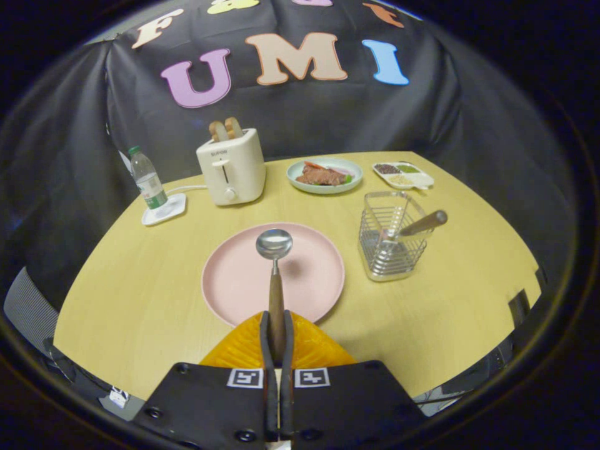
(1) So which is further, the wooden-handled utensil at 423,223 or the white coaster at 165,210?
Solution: The white coaster is farther.
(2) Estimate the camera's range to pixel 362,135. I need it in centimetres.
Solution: Roughly 74.9 cm.
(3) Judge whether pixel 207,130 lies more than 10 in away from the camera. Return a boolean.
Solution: true
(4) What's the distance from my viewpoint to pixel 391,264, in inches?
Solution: I'd estimate 10.2 in.
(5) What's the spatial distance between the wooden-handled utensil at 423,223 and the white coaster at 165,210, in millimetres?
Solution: Best guess: 579 mm.
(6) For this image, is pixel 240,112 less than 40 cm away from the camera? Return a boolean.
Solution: false
